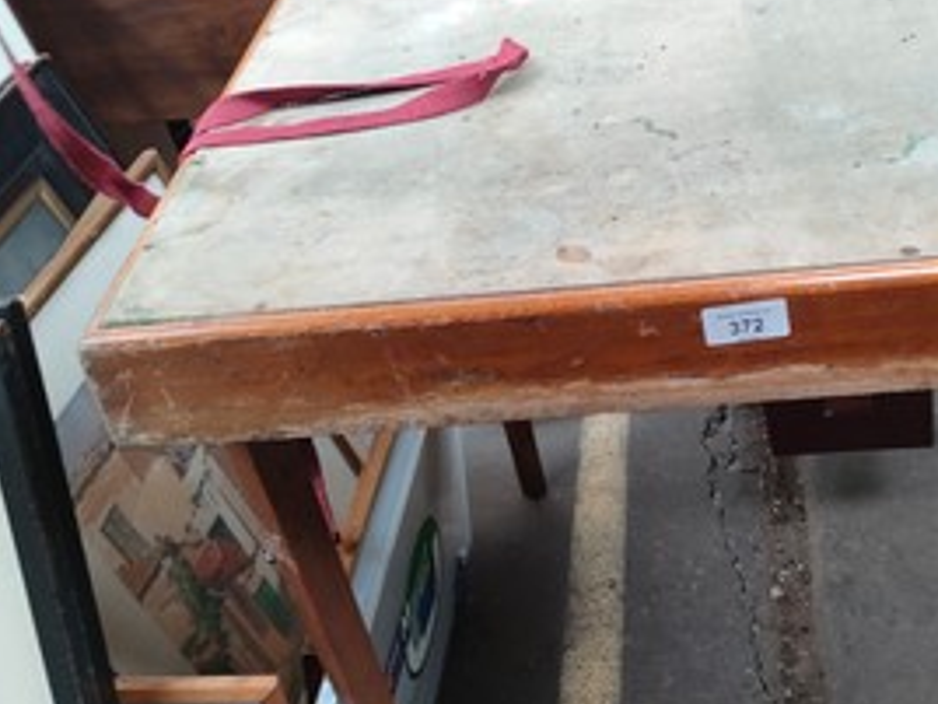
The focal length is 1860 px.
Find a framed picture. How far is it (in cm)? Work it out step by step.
Position in the image: (159, 499)
Endpoints: (61, 253), (292, 702)
Apparent size = √((292 − 61)² + (702 − 253)²) = 505 px
Physical size ≈ 47.0 cm
Distance from the camera = focal length × physical size / apparent size = 1860 × 47.0 / 505 = 173.1 cm
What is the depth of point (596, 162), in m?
1.34
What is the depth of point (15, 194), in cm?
183.6
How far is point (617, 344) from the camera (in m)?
1.20
